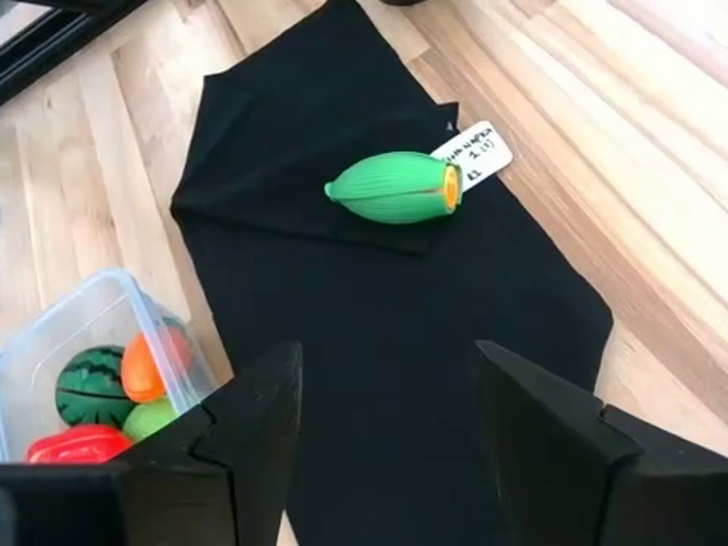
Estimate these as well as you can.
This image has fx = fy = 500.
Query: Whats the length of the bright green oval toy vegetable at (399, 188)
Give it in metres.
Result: Approximately 0.094 metres.
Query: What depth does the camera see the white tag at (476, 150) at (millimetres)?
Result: Looks like 343 millimetres.
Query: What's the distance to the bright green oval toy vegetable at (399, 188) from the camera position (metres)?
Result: 0.315 metres, roughly.
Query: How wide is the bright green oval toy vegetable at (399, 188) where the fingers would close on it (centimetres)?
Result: Looks like 4.7 centimetres.
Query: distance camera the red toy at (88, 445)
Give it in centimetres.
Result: 27.9 centimetres or so.
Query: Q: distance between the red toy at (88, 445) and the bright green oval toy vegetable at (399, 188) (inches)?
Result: 9.4 inches or so.
